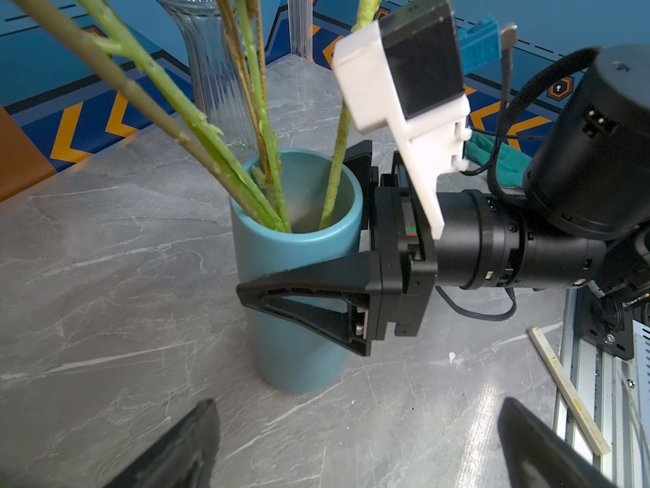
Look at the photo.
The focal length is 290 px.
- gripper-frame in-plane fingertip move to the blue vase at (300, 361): 4.7 cm left, 9.4 cm down.
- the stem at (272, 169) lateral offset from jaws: 4.6 cm left.
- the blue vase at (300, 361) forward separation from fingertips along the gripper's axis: 11.2 cm.
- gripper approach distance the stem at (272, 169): 9.8 cm.
